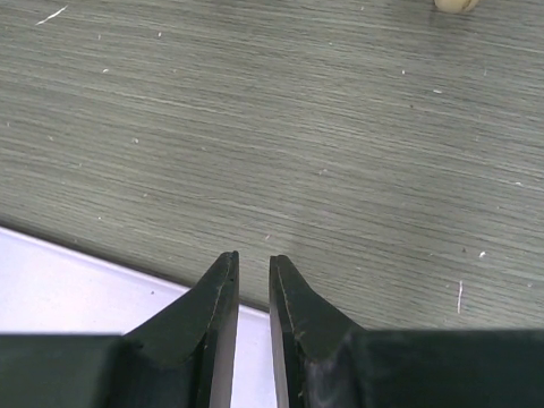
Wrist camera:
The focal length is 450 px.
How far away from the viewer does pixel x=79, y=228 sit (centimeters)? 27.3 cm
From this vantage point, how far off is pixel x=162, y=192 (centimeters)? 26.7 cm
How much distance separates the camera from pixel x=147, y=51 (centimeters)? 28.2 cm
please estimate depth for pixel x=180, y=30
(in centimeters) 28.0 cm
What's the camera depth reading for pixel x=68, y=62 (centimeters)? 29.1 cm
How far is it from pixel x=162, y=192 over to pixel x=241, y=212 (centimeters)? 5.1 cm
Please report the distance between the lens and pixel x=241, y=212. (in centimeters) 25.6 cm
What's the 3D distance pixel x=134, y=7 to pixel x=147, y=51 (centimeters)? 3.4 cm
